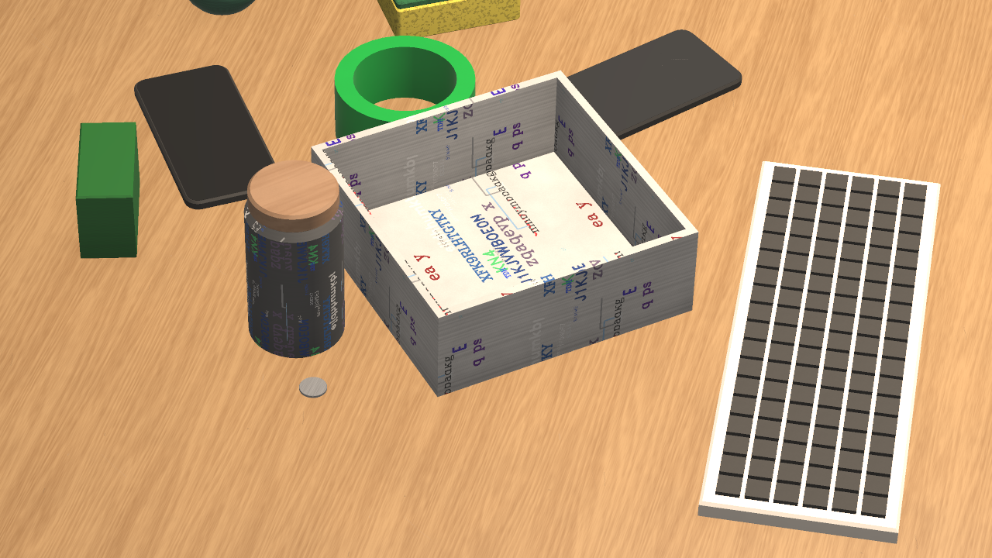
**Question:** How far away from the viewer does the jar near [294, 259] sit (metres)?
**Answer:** 2.19 m.

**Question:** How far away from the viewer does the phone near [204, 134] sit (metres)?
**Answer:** 2.43 m.

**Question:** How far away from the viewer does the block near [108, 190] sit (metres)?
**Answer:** 2.30 m.

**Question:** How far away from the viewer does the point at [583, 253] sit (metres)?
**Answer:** 2.34 m.

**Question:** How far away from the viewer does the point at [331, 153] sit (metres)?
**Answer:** 2.32 m.

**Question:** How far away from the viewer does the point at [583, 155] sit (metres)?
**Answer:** 2.38 m.

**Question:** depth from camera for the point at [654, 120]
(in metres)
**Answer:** 2.45 m.

